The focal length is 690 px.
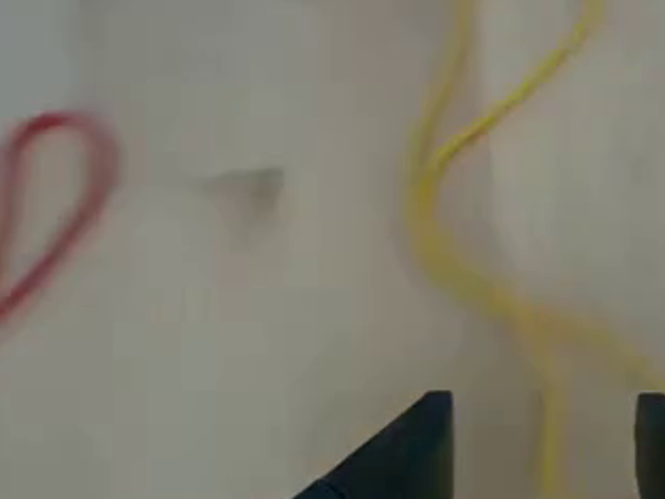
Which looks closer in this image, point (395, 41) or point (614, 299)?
point (614, 299)

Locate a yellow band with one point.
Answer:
(429, 178)

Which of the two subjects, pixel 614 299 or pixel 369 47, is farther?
pixel 369 47

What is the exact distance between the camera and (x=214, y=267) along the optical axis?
16.2 cm

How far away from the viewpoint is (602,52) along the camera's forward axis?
0.14m

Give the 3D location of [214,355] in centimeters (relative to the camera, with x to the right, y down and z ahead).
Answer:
(-2.5, 2.4, 15.9)

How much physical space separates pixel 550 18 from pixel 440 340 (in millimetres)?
73

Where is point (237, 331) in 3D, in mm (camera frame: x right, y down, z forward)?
(-20, 18, 158)

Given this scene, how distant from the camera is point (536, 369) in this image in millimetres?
137

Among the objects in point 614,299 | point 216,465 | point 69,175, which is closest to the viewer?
point 614,299

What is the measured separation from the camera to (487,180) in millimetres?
146

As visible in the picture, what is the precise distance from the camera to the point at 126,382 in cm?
16.5

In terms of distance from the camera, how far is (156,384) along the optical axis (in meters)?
0.16

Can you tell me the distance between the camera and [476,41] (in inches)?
5.93

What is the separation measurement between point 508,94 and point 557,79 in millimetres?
11

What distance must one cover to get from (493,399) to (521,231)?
36 mm

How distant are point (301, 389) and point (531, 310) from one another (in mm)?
53

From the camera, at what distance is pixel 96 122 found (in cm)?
17.6
